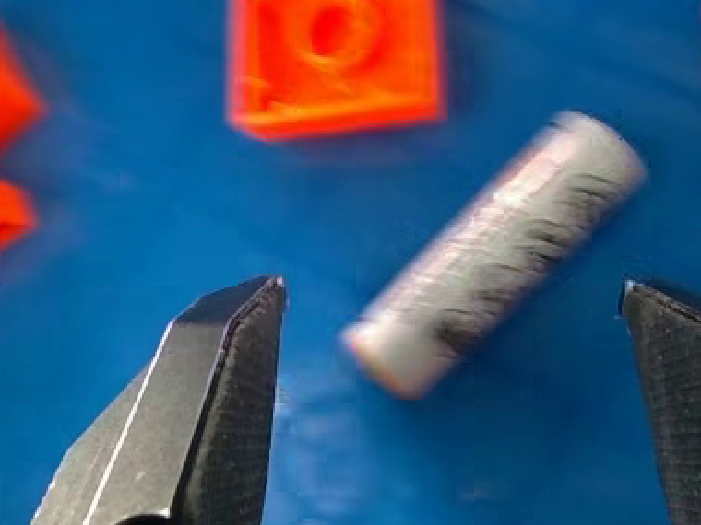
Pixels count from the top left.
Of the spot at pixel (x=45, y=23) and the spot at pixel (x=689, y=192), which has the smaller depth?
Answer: The spot at pixel (x=689, y=192)
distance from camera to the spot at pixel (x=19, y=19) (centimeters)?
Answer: 14.8 centimetres
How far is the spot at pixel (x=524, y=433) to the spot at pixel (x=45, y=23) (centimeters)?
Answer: 12.1 centimetres
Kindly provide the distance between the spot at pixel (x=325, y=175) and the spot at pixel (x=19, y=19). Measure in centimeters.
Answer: 7.7 centimetres
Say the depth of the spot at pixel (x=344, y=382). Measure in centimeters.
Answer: 11.7 centimetres
